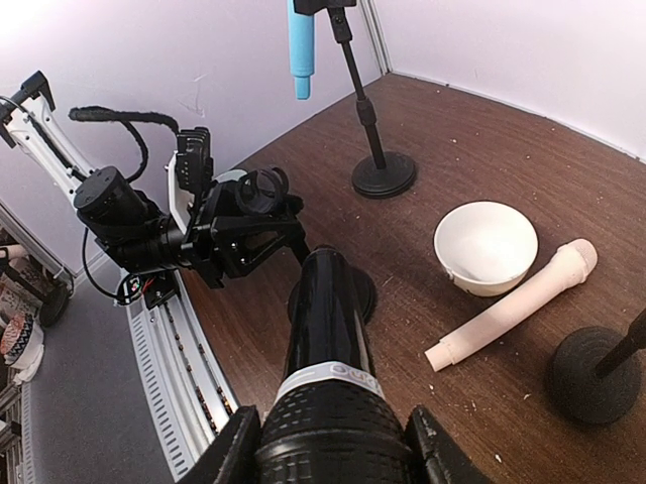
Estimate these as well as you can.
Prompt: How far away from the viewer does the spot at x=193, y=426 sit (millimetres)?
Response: 366 mm.

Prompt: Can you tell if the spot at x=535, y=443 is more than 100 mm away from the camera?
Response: Yep.

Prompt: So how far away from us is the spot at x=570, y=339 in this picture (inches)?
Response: 11.1 in.

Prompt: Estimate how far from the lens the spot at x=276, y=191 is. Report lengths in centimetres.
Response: 30.3 cm.

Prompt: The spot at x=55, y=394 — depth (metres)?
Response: 0.460 m.

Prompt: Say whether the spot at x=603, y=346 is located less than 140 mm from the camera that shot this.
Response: Nope.

